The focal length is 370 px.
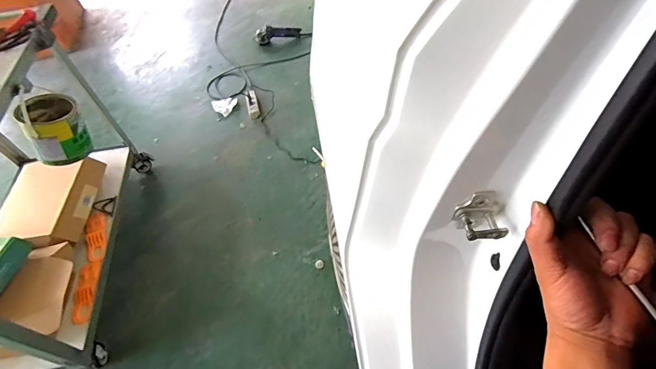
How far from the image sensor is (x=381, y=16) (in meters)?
0.74

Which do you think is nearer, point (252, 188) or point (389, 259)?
point (389, 259)

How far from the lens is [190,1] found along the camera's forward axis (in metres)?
2.53

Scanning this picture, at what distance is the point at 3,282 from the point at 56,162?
1.298 ft

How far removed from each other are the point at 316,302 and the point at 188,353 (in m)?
0.45

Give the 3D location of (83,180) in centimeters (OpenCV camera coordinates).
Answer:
(-94.2, -1.6, 144.2)

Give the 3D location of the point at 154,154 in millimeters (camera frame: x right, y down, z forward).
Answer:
(-820, -142, 1767)

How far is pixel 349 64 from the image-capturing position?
2.533ft

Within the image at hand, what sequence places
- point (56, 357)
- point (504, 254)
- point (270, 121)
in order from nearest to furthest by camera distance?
point (504, 254) < point (56, 357) < point (270, 121)

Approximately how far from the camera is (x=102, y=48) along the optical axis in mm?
2380

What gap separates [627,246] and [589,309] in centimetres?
6.4

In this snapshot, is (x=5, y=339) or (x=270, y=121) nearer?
(x=5, y=339)

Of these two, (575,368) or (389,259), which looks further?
(389,259)

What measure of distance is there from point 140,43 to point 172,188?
1.22 meters

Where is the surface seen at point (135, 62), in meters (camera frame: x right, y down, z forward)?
(-1.160, -0.735, 2.248)

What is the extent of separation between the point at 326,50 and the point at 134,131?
1429mm

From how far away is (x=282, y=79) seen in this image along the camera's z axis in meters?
2.06

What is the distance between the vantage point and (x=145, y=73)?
2.19 m

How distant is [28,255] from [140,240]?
355 millimetres

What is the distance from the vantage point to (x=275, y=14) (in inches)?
94.73

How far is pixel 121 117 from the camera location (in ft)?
6.59

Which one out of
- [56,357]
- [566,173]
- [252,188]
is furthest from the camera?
[252,188]

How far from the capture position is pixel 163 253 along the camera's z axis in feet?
4.78
